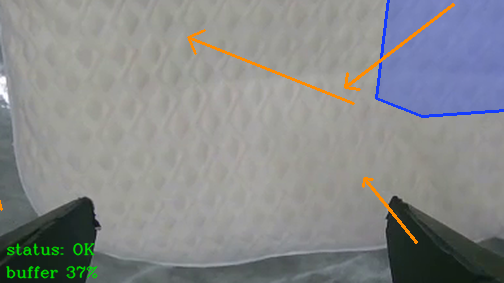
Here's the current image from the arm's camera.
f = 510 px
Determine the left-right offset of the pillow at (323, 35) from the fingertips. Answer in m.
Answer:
Right: 0.038m
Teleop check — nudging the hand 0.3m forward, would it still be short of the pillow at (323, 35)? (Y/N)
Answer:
N
